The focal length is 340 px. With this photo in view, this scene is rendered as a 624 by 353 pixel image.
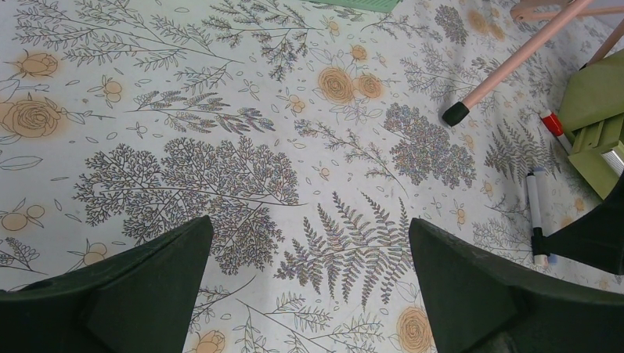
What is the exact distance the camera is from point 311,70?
325mm

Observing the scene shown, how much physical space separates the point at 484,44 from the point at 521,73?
0.079 metres

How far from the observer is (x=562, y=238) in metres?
0.350

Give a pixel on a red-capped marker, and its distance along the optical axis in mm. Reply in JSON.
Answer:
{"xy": [552, 122], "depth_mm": 471}

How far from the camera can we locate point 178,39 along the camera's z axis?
0.906 ft

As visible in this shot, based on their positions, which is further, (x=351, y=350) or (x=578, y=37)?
(x=578, y=37)

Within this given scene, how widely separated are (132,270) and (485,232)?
365 millimetres

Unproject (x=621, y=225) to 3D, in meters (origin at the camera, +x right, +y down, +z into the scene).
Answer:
(0.285, 0.045, 0.305)

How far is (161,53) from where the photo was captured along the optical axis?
267 mm

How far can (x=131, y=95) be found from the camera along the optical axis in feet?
0.812

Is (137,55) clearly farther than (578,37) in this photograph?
No

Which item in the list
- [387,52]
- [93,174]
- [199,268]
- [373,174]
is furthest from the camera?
[387,52]

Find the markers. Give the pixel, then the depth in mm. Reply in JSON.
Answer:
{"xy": [535, 211], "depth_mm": 406}

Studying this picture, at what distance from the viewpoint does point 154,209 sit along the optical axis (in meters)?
0.231

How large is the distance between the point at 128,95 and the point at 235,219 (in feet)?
0.393

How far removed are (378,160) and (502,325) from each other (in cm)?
25.9

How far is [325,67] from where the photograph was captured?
1.096 ft

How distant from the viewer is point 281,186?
27.7 centimetres

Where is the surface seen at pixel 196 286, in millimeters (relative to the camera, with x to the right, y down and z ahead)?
(-45, 43, 130)
